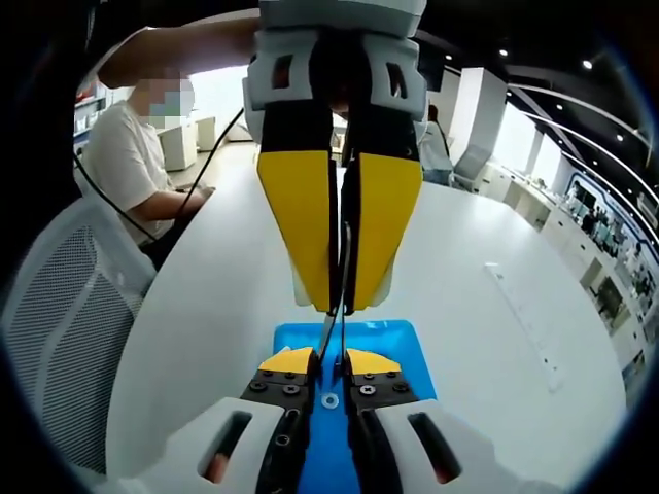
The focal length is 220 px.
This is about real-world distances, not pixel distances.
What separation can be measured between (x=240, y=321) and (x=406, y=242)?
302mm

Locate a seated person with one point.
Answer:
(129, 154)

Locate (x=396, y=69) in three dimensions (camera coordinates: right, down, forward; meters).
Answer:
(0.027, -0.076, 0.064)

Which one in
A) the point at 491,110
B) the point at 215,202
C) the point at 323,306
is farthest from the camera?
the point at 491,110

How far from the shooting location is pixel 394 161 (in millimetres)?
59

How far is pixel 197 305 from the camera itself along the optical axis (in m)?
0.219

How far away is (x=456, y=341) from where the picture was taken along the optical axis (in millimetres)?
228

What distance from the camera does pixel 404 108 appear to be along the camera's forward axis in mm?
63

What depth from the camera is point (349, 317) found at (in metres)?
0.243

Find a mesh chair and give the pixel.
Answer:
(61,310)

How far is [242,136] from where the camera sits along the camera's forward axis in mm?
3674

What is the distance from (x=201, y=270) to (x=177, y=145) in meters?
3.191

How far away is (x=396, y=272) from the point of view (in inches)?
12.41

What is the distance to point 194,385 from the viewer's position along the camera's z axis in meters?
0.148

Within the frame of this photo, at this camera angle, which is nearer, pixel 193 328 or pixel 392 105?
pixel 392 105

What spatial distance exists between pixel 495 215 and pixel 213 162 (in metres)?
3.438

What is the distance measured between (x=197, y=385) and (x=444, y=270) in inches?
14.96

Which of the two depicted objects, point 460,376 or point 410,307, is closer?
point 460,376

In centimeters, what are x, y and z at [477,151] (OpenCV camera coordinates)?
(138.6, -95.9, 159.0)
